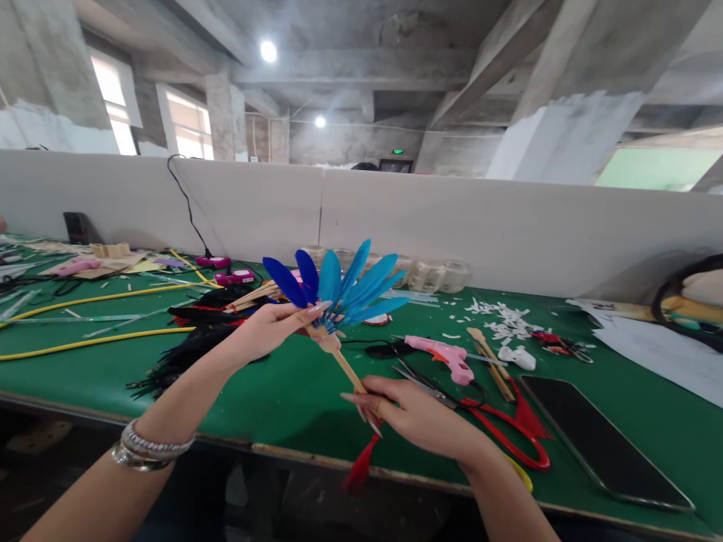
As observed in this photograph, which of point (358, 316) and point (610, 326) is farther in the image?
point (610, 326)

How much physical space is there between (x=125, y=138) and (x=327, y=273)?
5.602 metres

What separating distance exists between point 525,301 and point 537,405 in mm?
469

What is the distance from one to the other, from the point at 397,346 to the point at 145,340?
0.447m

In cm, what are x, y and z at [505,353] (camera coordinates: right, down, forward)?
(25.8, 20.0, 47.7)

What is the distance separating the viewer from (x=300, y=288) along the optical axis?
239 millimetres

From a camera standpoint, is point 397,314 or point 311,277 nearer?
point 311,277

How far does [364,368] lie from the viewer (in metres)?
0.384

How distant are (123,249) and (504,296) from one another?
1.223 meters

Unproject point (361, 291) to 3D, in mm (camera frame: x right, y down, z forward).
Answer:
(-2, 28, 241)

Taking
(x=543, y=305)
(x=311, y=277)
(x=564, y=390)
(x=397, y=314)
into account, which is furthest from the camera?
(x=543, y=305)

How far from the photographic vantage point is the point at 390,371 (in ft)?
1.275

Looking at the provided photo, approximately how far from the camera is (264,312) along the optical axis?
0.233 meters

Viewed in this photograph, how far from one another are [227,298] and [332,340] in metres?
0.373

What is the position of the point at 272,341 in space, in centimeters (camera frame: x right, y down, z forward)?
(-8.6, 9.0, 21.9)

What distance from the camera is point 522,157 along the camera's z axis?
73.57 inches

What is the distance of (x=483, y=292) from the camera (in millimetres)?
784

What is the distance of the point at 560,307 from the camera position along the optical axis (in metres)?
0.752

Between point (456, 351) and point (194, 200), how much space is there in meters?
0.858

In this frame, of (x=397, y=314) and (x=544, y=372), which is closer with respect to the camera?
(x=544, y=372)

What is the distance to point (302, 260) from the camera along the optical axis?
230 mm

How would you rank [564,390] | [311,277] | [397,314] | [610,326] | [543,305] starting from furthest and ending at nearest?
[543,305], [610,326], [397,314], [564,390], [311,277]

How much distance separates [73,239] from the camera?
71.0cm
